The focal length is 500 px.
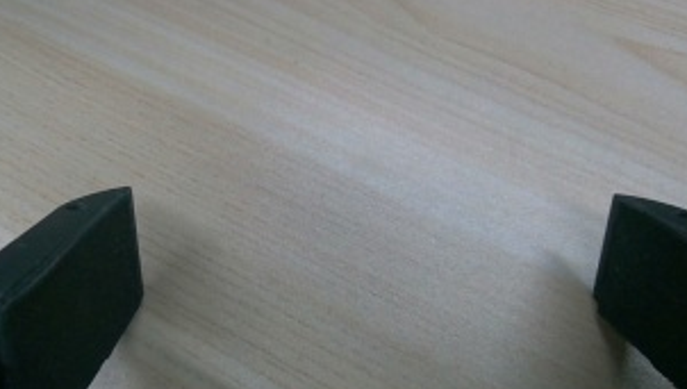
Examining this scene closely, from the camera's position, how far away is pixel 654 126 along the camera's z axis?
0.431ft

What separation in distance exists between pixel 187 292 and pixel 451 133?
0.245 ft

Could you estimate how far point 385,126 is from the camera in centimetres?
12.7

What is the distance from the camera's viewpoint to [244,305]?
10.5 cm

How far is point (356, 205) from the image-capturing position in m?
0.116

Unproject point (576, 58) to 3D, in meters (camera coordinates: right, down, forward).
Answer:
(0.066, -0.039, 0.141)

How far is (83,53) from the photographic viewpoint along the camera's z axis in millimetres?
134

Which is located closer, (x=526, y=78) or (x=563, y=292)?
(x=563, y=292)

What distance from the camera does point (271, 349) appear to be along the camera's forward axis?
0.332ft

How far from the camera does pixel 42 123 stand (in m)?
0.122

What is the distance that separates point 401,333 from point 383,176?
3.7cm

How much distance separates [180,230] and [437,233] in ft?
0.192

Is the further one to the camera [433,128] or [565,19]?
[565,19]

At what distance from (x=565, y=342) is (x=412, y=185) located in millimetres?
46

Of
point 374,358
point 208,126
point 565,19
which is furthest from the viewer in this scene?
point 565,19

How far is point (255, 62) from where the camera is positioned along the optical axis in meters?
0.136

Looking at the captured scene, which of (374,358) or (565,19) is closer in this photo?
(374,358)

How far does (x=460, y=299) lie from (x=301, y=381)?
38mm

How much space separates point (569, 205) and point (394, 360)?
0.186 ft

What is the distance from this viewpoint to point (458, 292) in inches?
4.28

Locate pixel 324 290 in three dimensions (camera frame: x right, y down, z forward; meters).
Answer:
(-0.004, 0.020, 0.107)

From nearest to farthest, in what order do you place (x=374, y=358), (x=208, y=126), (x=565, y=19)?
(x=374, y=358) → (x=208, y=126) → (x=565, y=19)

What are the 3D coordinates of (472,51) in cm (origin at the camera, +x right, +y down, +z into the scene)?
(3.6, -4.1, 14.1)
